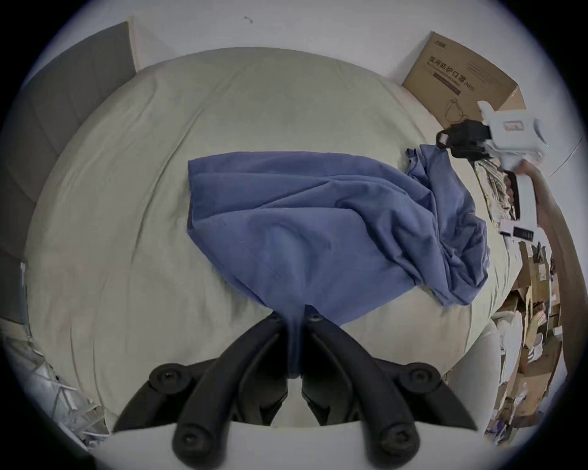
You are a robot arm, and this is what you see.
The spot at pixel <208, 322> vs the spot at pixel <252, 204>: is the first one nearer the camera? yes
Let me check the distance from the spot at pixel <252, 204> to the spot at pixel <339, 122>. about 22.4 centimetres
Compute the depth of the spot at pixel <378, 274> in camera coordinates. about 16.3 centimetres
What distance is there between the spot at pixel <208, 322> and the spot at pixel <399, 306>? about 19.5 centimetres
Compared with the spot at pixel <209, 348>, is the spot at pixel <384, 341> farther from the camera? yes
